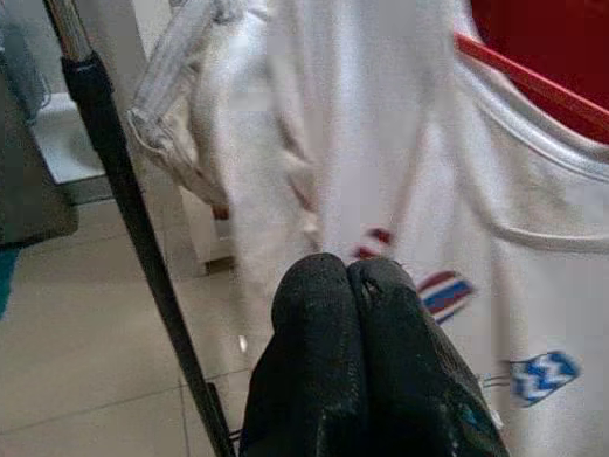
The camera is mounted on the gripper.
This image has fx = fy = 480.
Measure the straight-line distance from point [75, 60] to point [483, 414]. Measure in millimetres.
approx. 319 mm
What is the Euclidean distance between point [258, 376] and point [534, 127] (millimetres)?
approx. 256 mm
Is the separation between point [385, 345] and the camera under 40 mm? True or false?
false
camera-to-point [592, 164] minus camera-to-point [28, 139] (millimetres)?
approx. -748 mm
